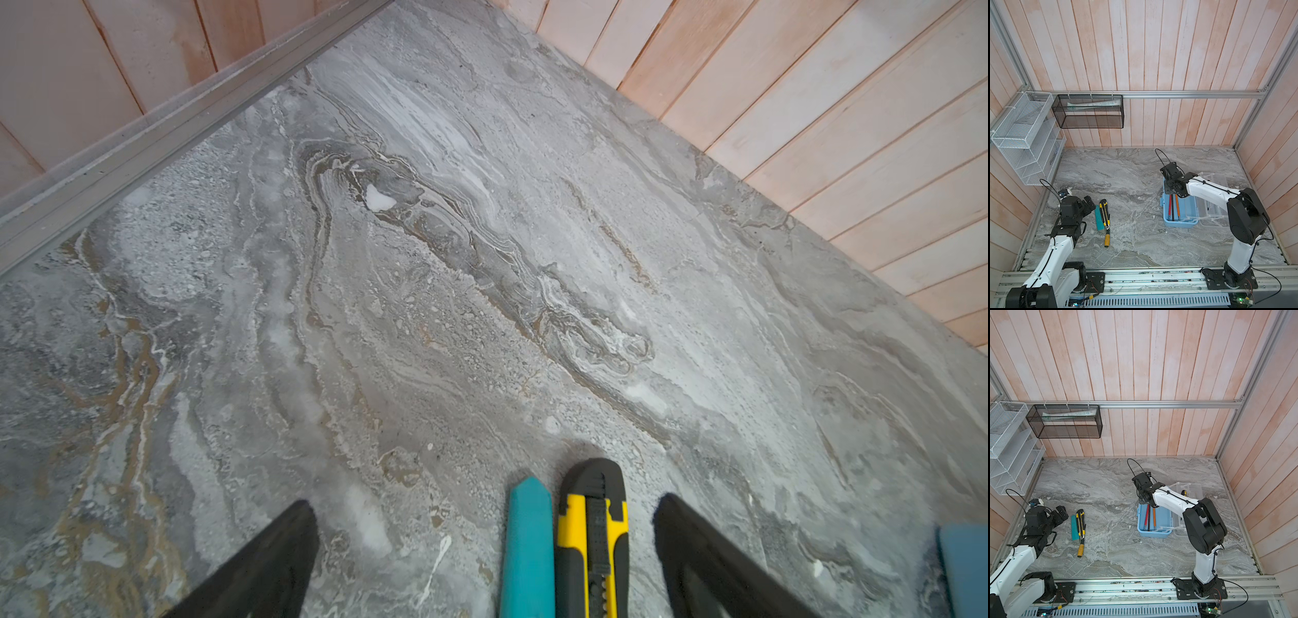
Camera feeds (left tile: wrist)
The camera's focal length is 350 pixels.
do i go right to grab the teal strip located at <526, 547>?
Yes
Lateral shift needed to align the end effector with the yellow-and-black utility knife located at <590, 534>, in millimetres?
58 to the right
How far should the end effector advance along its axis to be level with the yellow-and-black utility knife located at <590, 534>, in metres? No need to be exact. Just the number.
0.05
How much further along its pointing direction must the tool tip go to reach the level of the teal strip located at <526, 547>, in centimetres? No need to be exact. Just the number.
5
